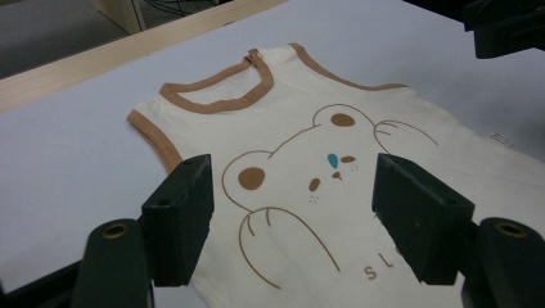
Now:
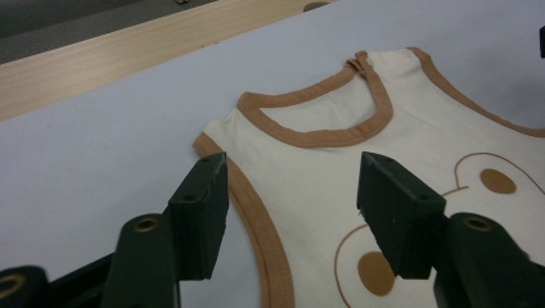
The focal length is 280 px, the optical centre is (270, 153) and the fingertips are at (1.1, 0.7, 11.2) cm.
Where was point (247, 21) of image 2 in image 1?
[175, 40]
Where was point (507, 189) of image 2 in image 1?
[348, 123]
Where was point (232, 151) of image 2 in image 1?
[154, 118]
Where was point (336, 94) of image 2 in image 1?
[233, 78]
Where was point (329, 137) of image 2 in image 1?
[225, 105]
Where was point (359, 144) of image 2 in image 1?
[247, 107]
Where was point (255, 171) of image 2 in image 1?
[170, 129]
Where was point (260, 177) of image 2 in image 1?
[174, 132]
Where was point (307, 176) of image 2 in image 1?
[208, 129]
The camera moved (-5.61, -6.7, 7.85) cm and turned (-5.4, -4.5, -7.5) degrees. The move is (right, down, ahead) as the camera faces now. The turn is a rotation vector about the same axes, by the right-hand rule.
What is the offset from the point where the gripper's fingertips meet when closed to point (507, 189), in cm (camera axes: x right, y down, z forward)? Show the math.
Same point in image 1: (348, 123)
Lens distortion: small
With the camera's turn undone = (348, 123) rotated by (5.4, 4.5, 7.5) degrees = (379, 107)
Shift in x = 379 - 507 = -128 px
Pixels from centre = 379 - 270 = 109 px
Depth = (focal length * move right - pixels from centre * move ahead) / shift = (280 * (-5.61) - 109 * 7.85) / (-128) = (-1570.8 - 855.65) / (-128) = -2426.45 / (-128) = 19.0 cm
Right of the camera ~ 16.3 cm
Down from the camera ~ 2.4 cm
From the fingertips = (right, down, depth) - fingertips = (16.3, 2.4, 19.0) - (1.1, 0.7, 11.2) = (15.2, 1.7, 7.8) cm
Between the fingers? no
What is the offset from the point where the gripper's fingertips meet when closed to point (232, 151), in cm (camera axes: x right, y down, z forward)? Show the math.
Same point in image 1: (154, 118)
Lens distortion: small
With the camera's turn undone = (154, 118) rotated by (5.4, 4.5, 7.5) degrees = (184, 79)
Shift in y = 79 - 151 = -72 px
Pixels from centre = 79 - 153 = -74 px
Depth = (focal length * move down - pixels from centre * move ahead) / shift = (280 * (-6.7) - (-74) * 7.85) / (-72) = (-1876 - (-580.9)) / (-72) = -1295.1 / (-72) = 18.0 cm
Right of the camera = (x - centre x) * depth / focal length = (232 - 270) * 18.0 / 280 = -2.4 cm
Down from the camera = (y - centre y) * depth / focal length = (151 - 153) * 18.0 / 280 = -0.1 cm
From the fingertips = (right, down, depth) - fingertips = (-2.4, -0.1, 18.0) - (1.1, 0.7, 11.2) = (-3.5, -0.8, 6.8) cm
Between the fingers? no
